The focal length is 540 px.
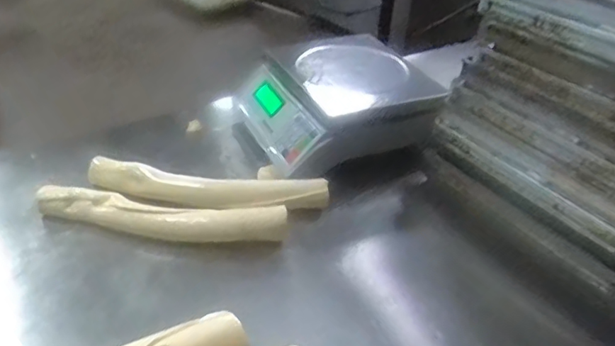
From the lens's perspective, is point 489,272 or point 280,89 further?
point 280,89

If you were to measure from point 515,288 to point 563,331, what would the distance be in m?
0.081

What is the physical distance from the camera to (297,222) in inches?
33.21

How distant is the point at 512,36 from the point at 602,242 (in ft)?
0.920

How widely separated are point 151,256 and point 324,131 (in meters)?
0.330

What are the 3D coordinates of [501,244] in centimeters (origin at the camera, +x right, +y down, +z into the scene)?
(29.0, 10.7, 83.6)

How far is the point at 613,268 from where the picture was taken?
697mm

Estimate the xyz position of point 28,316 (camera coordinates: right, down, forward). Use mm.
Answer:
(-344, 177, 642)

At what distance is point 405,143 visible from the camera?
914mm

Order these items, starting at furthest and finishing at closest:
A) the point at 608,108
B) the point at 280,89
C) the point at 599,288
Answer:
the point at 280,89 > the point at 599,288 > the point at 608,108

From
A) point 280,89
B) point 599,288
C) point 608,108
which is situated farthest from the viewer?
point 280,89

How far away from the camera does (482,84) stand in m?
0.792

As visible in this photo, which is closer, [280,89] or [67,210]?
[67,210]

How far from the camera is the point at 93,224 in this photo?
0.773 metres

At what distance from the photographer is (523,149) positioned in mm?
764

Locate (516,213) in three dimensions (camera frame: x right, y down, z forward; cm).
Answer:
(30.2, 5.9, 80.6)

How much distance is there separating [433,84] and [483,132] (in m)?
0.182

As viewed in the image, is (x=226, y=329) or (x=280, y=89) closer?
(x=226, y=329)

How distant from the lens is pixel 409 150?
0.909 m

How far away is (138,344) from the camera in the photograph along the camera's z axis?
1.843ft

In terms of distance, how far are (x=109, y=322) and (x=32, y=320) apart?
0.100 meters

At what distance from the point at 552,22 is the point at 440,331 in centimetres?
48.7

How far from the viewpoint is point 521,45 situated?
0.705 m
